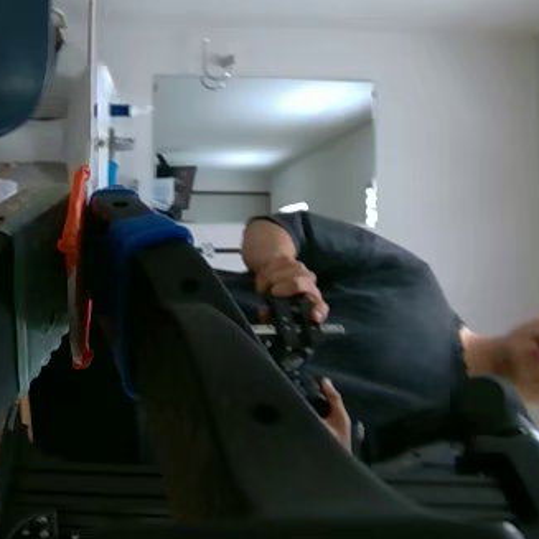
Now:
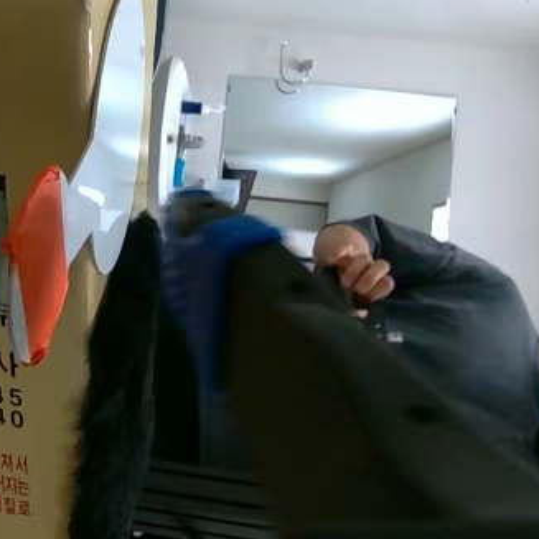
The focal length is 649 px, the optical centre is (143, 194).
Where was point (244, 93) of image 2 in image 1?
[171, 91]
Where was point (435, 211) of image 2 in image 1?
[368, 192]
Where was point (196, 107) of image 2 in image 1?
[124, 110]
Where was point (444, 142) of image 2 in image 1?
[367, 126]
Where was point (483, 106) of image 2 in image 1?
[400, 88]
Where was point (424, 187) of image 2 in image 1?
[354, 170]
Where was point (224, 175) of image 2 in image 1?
[160, 173]
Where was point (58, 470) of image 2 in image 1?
out of view
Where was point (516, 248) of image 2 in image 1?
[441, 221]
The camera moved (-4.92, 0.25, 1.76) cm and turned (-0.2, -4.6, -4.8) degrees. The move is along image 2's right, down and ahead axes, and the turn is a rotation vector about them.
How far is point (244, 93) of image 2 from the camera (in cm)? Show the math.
In image 1: (171, 91)
Lens distortion: small
Without the rotation = (171, 91) rotated by (0.2, 4.6, 4.8) degrees = (232, 93)
Disparity in x = 232 − 244 = -12 px
Pixels from centre = 232 − 143 = 89 px
Depth = (focal length × move right − pixels from centre × move ahead) / disparity = (649 × (-4.92) − 89 × 1.76) / (-12) = (-3193.08 − 156.64) / (-12) = -3349.72 / (-12) = 279.1 cm
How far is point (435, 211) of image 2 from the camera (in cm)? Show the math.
In image 1: (368, 192)
Lens distortion: small
Without the rotation = (368, 192) rotated by (0.2, 4.6, 4.8) degrees = (428, 211)
Disparity in x = 428 − 435 = -7 px, too small to triangulate
Depth by eye ≈ 267.3 cm
